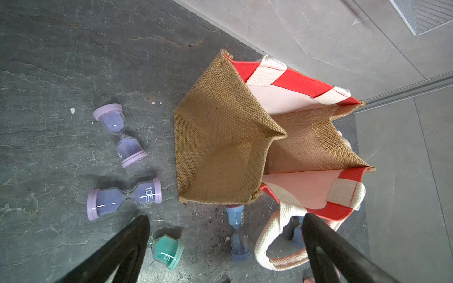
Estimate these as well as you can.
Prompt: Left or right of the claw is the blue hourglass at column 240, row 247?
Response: Right.

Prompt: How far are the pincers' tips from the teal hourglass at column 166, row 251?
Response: The teal hourglass at column 166, row 251 is 239 mm away.

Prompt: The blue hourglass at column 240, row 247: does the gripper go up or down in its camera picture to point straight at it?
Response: In the picture, down.

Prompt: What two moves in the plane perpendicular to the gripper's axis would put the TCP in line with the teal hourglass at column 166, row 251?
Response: Shift 100 mm to the left and 196 mm down.

